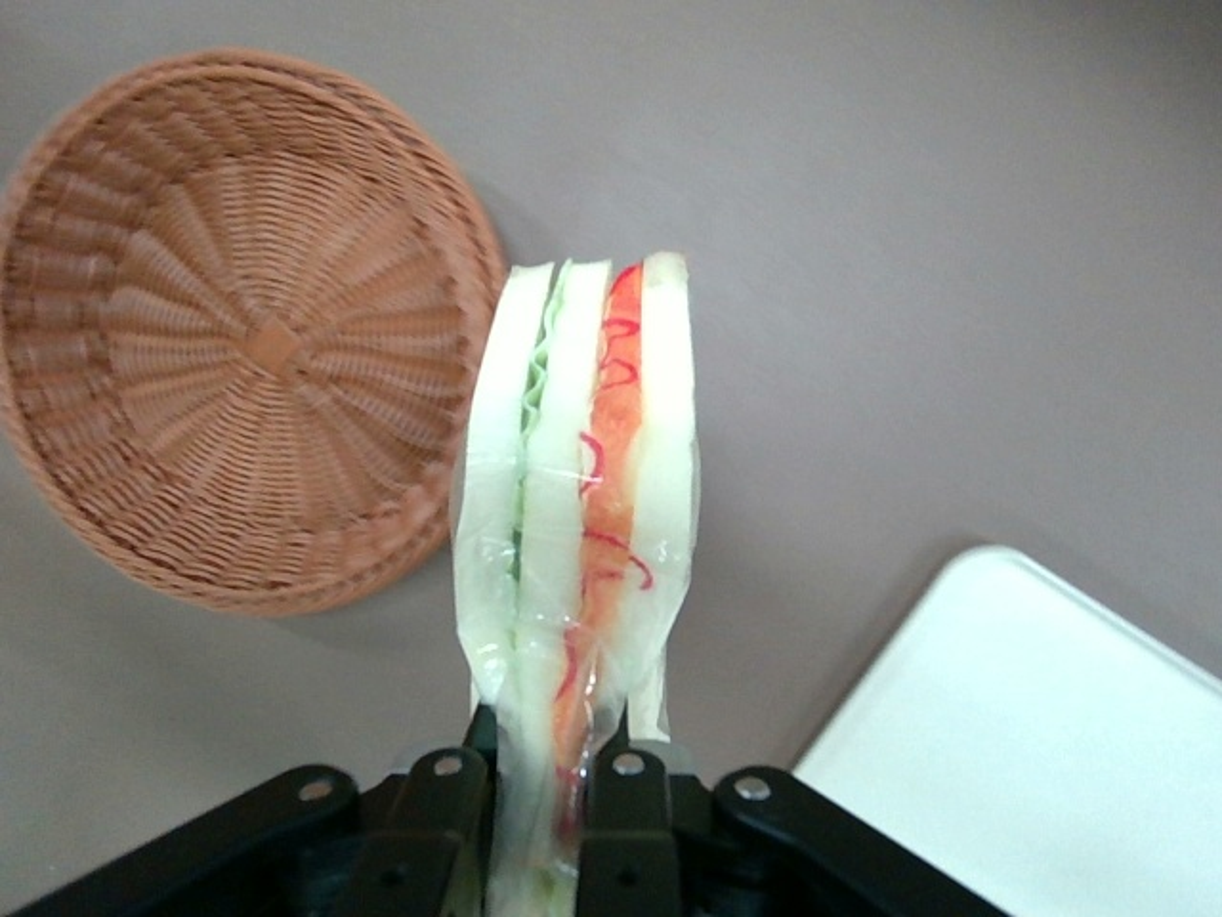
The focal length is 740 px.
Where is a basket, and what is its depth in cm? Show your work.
Location: (231, 325)
Edge pixels: (173, 595), (294, 62)
Span in pixels = sqrt((294 - 173)^2 + (595 - 62)^2) = 547 px
Real span ≈ 28.9 cm
Distance = focal length * real span / span in pixels = 740 * 28.9 / 547 = 39.1 cm
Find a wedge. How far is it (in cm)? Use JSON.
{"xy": [577, 554], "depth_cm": 15.7}
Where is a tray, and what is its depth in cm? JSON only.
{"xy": [1041, 747], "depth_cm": 44.5}
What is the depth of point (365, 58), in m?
0.41
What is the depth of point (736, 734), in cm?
46.0
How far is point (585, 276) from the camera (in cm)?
19.8
